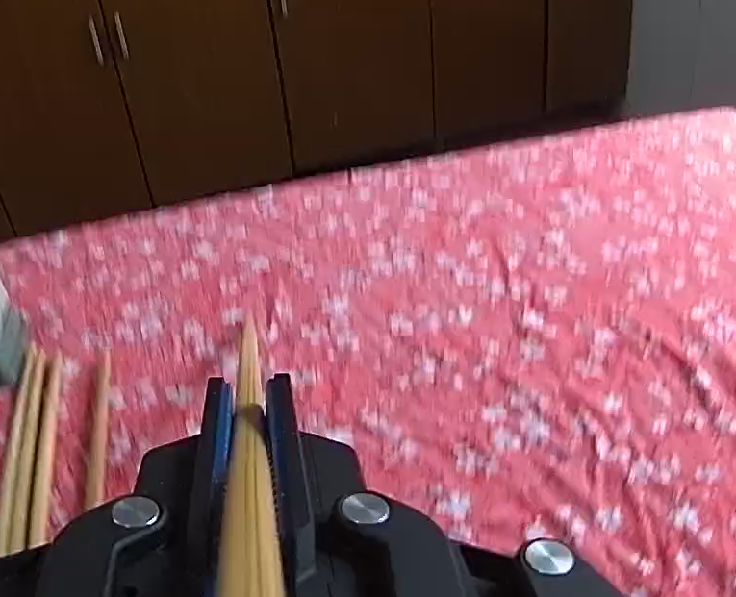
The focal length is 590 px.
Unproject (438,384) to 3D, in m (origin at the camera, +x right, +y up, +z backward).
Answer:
(0.033, -0.039, -0.271)

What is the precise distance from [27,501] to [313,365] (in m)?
0.145

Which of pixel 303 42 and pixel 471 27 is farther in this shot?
pixel 471 27

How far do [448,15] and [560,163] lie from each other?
3.827ft

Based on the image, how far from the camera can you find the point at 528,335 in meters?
0.291

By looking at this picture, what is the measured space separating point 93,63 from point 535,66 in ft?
3.958

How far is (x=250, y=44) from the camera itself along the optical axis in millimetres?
1271

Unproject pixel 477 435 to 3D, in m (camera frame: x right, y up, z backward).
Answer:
(0.048, -0.058, -0.246)

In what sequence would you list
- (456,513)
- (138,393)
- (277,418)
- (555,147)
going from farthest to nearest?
(555,147) > (138,393) > (456,513) > (277,418)

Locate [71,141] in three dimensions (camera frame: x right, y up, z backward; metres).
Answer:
(-0.691, 0.369, -1.241)

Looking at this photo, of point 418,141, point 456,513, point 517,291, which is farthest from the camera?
point 418,141

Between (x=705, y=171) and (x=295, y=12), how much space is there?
1109 millimetres

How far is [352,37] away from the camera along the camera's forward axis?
1355 mm

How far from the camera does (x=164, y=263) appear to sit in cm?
34.2

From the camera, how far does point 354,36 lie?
1.354 metres

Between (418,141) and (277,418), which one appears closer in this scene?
(277,418)

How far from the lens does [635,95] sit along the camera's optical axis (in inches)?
69.17

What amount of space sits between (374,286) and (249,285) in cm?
7.0

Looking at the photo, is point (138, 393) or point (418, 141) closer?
point (138, 393)

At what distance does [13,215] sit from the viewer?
1.290 m

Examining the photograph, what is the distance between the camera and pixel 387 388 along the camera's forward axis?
0.883 ft

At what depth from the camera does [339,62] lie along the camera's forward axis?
1.384 metres

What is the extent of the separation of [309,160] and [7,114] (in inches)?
30.64
